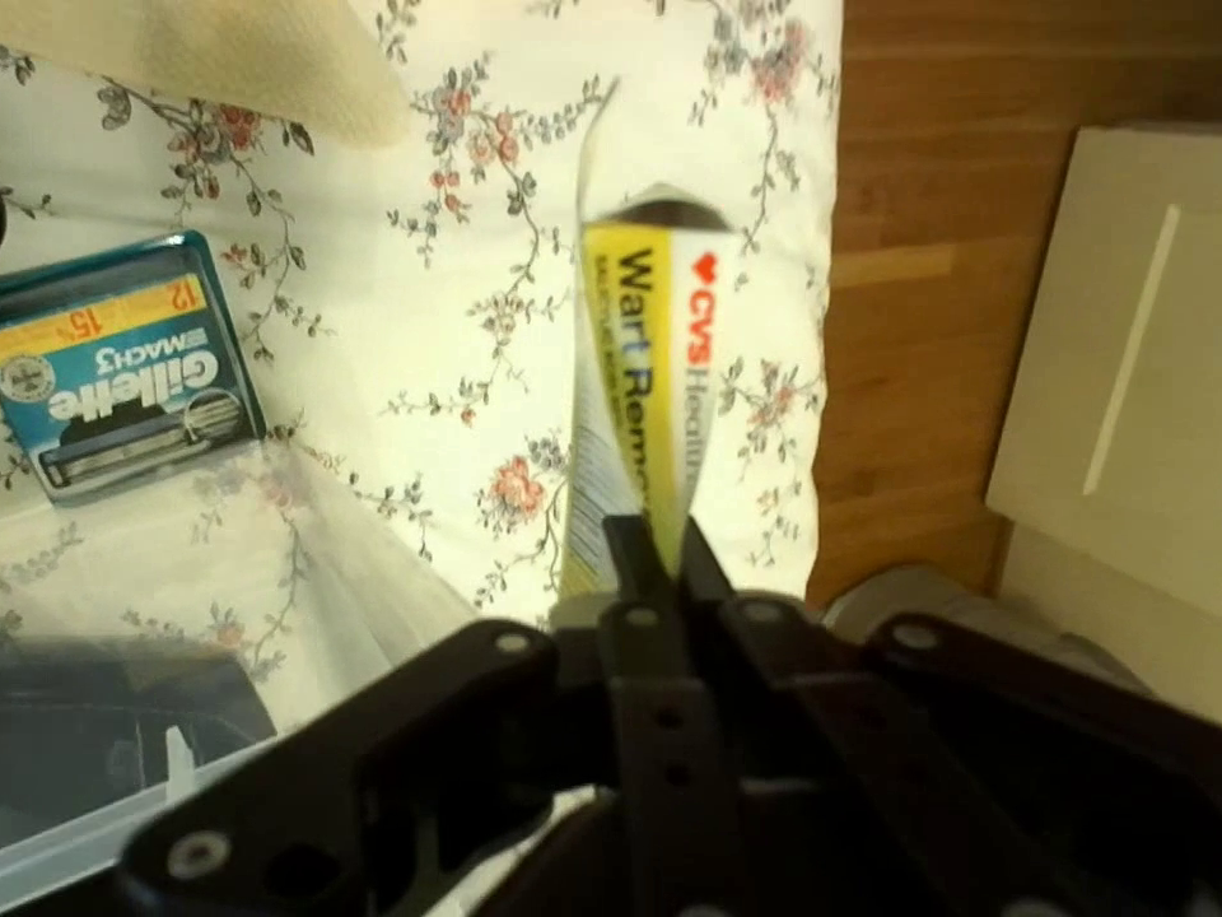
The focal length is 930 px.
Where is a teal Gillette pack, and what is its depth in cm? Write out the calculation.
Location: (103, 335)
Opposite edges: (0, 401), (231, 325)
Apparent size = √((231 − 0)² + (401 − 325)²) = 243 px
True size ≈ 9.5 cm
Depth = focal length × true size ÷ apparent size = 930 × 9.5 ÷ 243 = 36.4 cm
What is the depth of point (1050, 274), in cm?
175.5
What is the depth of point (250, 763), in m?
0.099
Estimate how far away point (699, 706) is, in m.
0.100
